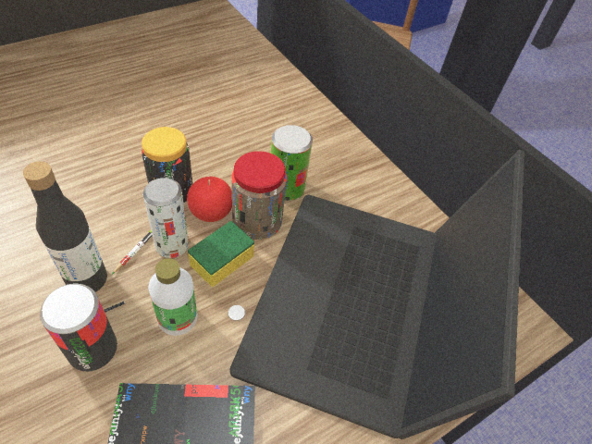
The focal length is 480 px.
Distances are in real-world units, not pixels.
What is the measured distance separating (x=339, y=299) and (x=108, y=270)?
1.159 feet

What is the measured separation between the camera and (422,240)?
0.809 m

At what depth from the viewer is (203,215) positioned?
0.768m

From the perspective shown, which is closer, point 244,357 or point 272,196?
point 244,357

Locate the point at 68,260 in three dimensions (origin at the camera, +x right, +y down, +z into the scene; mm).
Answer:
(-301, 51, 629)

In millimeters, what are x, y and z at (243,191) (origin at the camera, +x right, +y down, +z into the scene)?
(-77, -46, 709)

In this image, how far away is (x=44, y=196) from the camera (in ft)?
1.814

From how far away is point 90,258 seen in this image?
2.144 ft

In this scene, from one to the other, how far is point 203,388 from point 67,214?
0.280 m

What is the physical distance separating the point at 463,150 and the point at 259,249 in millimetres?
447

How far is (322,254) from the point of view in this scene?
0.772m

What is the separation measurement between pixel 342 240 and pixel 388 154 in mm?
415

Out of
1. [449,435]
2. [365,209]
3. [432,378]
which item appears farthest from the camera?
[449,435]

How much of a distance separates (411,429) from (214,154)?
0.574 metres

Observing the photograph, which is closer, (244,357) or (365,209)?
(244,357)

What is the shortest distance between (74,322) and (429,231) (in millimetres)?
562

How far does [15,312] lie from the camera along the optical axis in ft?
2.212

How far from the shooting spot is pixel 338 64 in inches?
46.06

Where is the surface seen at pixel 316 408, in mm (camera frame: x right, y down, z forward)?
(27, 241, 628)

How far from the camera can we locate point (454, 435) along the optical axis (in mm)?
1365

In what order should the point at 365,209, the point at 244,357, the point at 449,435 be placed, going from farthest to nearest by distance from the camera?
1. the point at 449,435
2. the point at 365,209
3. the point at 244,357

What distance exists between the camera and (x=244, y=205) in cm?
72.8
